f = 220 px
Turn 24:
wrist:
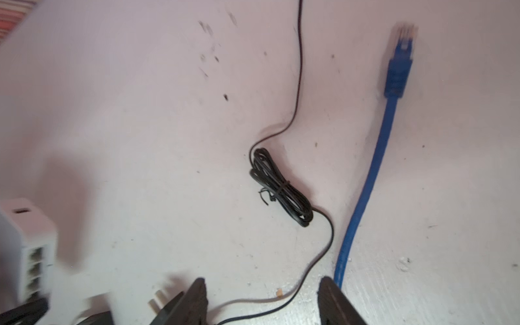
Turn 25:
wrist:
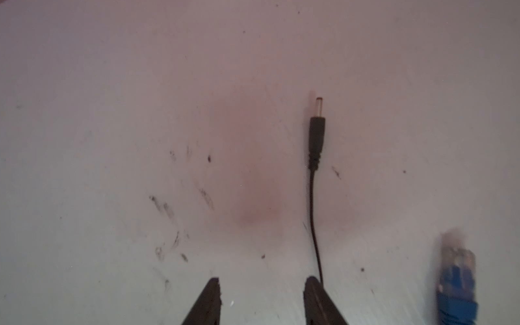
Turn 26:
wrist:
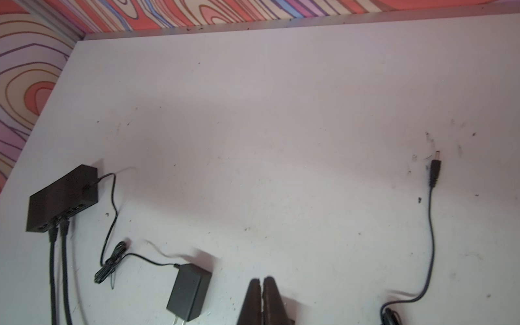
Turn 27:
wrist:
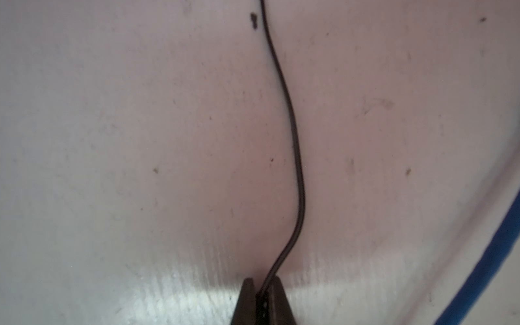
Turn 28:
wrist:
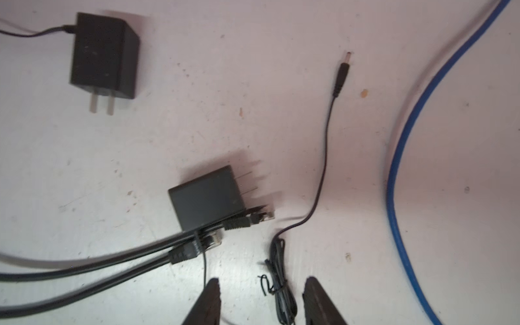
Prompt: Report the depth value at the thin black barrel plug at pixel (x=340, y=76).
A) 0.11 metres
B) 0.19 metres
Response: B

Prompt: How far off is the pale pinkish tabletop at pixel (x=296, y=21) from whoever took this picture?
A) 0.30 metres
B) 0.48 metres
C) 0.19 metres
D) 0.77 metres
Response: C

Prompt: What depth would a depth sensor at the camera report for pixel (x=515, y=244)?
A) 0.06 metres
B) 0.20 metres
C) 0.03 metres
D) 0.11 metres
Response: B

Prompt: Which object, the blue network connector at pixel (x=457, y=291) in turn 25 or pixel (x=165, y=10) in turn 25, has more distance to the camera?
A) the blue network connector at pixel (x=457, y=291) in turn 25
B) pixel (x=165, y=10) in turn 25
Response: B

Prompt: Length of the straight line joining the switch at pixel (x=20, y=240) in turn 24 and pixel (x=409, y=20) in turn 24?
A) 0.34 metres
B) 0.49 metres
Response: A

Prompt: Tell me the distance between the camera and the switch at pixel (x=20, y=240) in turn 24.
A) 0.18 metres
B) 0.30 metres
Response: A

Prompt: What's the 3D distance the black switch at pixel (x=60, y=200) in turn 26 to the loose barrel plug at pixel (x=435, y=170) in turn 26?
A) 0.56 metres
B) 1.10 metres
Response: A

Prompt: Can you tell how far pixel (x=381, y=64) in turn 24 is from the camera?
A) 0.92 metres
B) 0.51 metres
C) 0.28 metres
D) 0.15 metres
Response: D

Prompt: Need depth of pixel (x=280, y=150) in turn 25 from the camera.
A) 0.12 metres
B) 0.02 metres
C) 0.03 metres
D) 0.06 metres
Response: A

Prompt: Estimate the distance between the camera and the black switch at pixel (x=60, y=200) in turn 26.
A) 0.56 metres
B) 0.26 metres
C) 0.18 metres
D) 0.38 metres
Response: D

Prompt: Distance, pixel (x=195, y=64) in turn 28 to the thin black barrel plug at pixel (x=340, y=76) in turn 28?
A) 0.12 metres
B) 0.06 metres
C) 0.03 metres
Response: A

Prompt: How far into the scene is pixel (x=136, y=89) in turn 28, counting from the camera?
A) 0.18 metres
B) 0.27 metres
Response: A

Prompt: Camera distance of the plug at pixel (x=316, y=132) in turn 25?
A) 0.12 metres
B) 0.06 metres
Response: A

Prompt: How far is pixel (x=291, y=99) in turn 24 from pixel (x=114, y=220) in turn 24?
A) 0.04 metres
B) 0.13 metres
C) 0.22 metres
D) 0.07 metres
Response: C

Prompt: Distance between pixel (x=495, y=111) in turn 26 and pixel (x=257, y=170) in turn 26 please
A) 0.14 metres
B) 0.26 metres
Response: B

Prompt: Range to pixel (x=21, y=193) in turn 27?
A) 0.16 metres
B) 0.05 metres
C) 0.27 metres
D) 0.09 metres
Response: D

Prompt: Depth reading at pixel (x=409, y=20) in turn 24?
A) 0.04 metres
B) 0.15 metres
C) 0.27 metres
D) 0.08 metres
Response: B

